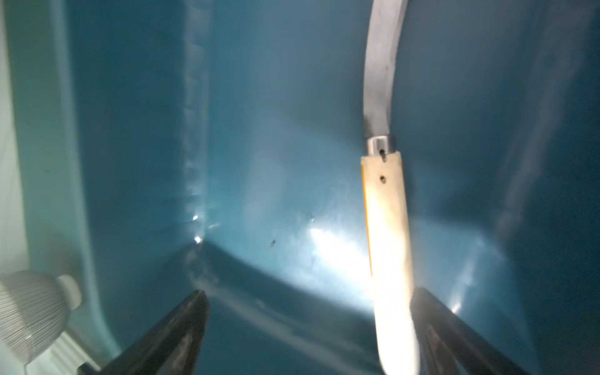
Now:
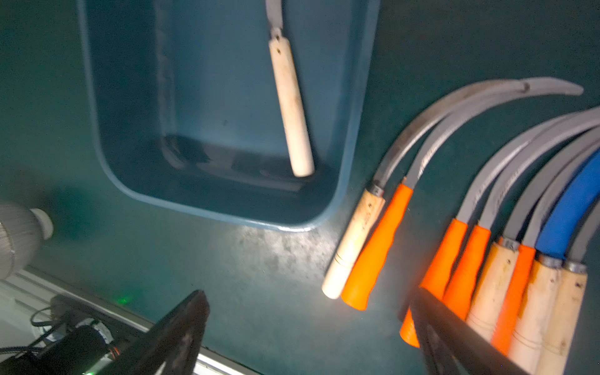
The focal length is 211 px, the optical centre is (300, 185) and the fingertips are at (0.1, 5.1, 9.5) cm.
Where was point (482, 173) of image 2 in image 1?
out of view
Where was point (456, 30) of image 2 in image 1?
out of view
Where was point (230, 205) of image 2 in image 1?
out of view
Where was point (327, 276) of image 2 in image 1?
out of view
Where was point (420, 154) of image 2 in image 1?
out of view
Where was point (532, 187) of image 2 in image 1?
out of view
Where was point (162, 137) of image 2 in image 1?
[184, 251]
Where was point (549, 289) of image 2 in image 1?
out of view
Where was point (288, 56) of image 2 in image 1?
[399, 187]
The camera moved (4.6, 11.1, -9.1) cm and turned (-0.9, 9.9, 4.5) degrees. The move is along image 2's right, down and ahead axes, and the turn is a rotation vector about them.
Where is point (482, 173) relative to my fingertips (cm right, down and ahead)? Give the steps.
Match in image 1: out of view, so can't triangulate
Depth by eye ≈ 21.0 cm
Right of the camera = (x − centre x) × depth ÷ focal length = (482 − 300) × 21.0 ÷ 211 = 18.1 cm
Down from the camera = (y − centre y) × depth ÷ focal length = (173 − 185) × 21.0 ÷ 211 = -1.2 cm
From the fingertips = (right, down, depth) − fingertips = (18.1, -1.2, 21.0) − (0.1, 5.1, 9.5) = (18.0, -6.3, 11.5) cm
Between the fingers? no
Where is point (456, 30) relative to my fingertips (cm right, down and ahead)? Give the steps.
Match in image 1: out of view, so can't triangulate
Depth by eye ≈ 19.2 cm
Right of the camera ≈ 14.2 cm
Down from the camera ≈ -13.2 cm
From the fingertips = (right, down, depth) − fingertips = (14.2, -13.2, 19.2) − (0.1, 5.1, 9.5) = (14.1, -18.3, 9.7) cm
Between the fingers? no
